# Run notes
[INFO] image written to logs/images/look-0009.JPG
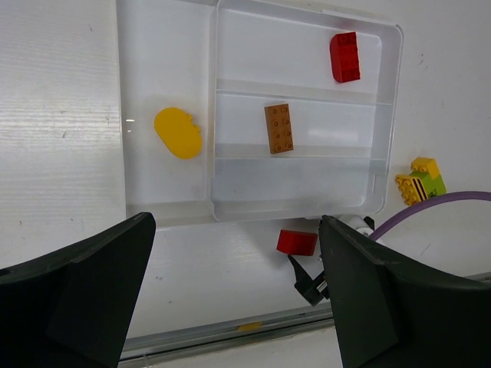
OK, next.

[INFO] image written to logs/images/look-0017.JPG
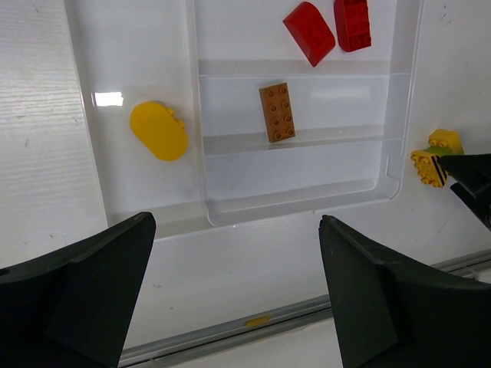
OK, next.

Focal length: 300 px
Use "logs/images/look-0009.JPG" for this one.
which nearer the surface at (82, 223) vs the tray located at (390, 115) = The surface at (82, 223)
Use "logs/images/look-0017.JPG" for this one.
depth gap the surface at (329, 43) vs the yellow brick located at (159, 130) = 0.045 meters
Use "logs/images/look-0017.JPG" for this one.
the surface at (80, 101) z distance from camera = 0.291 meters
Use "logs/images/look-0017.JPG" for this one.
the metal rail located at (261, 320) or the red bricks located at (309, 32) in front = The red bricks
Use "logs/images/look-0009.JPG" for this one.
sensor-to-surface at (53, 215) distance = 0.347 meters
